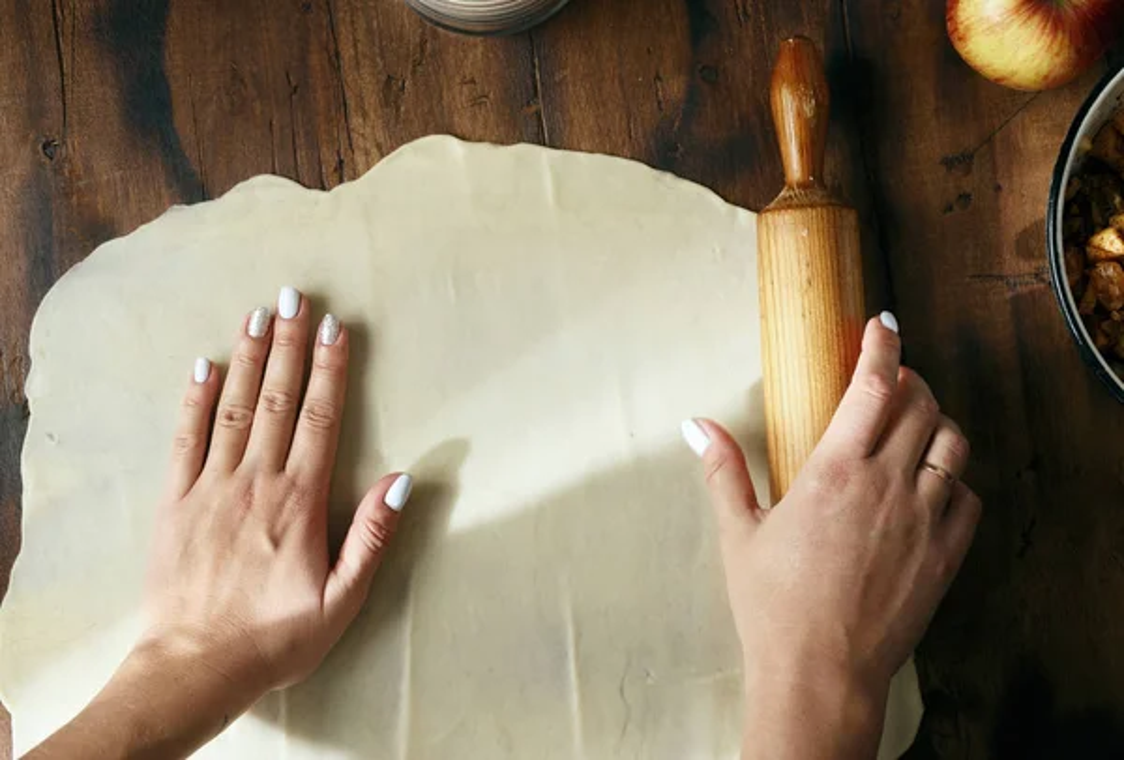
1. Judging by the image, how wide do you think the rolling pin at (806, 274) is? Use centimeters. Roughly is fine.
5
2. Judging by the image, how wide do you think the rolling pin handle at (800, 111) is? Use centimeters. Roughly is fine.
3
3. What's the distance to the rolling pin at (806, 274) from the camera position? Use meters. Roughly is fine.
0.72
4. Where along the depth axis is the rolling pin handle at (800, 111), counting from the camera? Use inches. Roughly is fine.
29
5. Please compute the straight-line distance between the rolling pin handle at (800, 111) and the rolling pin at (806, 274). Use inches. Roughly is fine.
3
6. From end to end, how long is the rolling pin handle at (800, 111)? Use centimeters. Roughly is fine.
8
